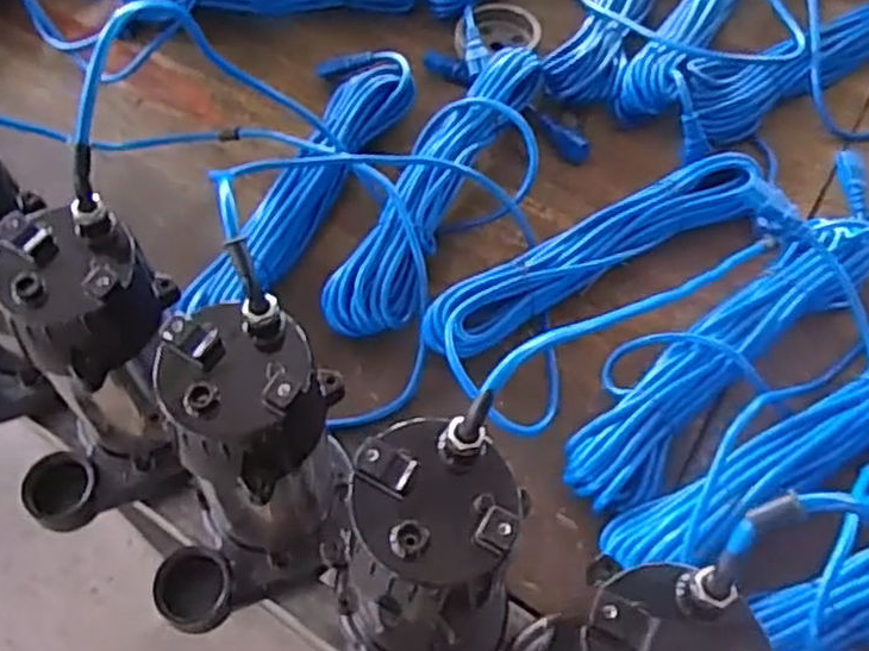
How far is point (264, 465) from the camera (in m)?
0.461
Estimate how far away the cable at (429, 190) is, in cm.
75.9
